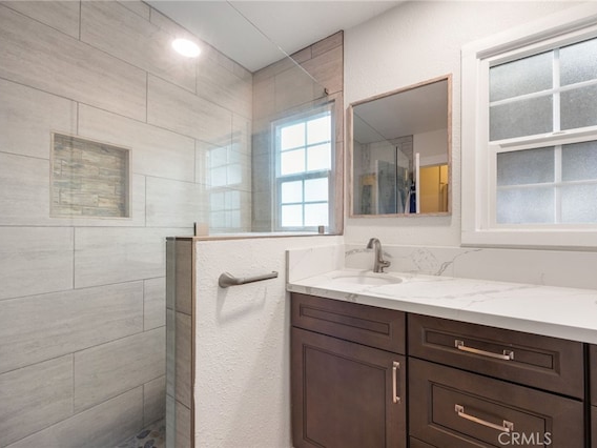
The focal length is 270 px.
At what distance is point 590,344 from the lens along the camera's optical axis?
26.7 inches

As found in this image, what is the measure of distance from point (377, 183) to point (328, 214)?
0.38 m

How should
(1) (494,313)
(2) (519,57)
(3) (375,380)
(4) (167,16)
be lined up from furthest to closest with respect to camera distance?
1. (4) (167,16)
2. (2) (519,57)
3. (3) (375,380)
4. (1) (494,313)

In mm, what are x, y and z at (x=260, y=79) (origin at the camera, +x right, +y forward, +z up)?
(-252, 1849, 970)

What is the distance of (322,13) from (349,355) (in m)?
1.93

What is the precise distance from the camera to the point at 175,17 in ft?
4.97

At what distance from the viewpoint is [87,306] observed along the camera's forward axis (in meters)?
1.37

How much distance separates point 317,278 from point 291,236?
0.91ft

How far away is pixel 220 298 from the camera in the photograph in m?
0.99

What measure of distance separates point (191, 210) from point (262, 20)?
50.9 inches

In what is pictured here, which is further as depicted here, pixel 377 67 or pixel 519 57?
pixel 377 67

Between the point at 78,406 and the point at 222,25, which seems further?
the point at 222,25

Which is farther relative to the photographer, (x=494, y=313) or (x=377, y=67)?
(x=377, y=67)

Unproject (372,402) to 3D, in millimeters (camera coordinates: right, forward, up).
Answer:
(289, 1040, -688)

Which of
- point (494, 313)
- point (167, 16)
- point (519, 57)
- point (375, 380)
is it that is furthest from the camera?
point (167, 16)

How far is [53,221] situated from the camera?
126 cm

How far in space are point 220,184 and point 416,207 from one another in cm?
115

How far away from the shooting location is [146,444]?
1423 millimetres

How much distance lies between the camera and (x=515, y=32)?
4.11 ft

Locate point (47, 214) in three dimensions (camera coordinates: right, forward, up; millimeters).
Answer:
(-1094, 1247, 43)

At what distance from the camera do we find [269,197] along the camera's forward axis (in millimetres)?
1766

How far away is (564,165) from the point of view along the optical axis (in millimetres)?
1200

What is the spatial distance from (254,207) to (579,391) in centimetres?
151
